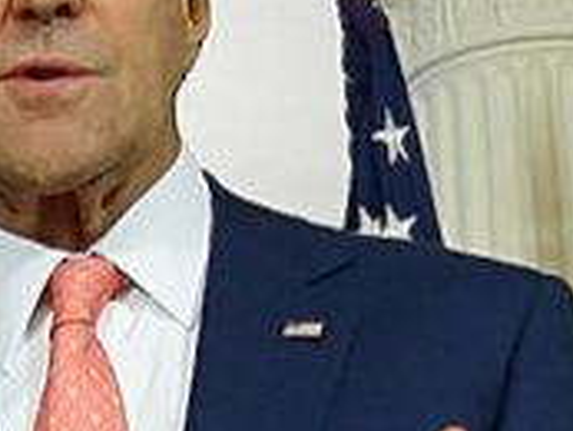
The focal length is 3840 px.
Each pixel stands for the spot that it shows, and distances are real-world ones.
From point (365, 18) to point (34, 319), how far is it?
3.99 metres

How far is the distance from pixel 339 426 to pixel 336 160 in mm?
10389

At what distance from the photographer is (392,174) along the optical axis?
6644mm

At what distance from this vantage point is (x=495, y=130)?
787cm

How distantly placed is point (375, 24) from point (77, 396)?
4111mm

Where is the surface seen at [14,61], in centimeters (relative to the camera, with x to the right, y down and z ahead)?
(-19, -11, 267)

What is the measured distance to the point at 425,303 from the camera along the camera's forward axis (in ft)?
8.85

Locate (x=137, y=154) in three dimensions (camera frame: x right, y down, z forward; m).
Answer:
(-0.11, -0.04, 2.71)

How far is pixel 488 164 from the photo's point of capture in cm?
784

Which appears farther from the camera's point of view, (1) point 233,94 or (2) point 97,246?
(1) point 233,94

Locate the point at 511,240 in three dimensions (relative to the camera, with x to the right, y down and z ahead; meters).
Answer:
(0.46, 0.05, 7.82)

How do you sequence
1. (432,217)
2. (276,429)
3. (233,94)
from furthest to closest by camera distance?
(233,94), (432,217), (276,429)

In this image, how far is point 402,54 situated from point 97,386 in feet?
18.0

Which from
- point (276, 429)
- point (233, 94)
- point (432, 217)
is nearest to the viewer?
point (276, 429)

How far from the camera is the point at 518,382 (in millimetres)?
2648

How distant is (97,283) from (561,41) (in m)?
5.26

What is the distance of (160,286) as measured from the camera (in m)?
2.76

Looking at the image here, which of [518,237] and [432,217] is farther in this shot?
[518,237]

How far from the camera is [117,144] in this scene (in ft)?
8.80

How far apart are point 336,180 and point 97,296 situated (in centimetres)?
1047

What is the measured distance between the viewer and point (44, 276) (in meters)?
2.75

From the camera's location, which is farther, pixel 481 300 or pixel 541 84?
pixel 541 84

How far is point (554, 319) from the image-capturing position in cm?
270
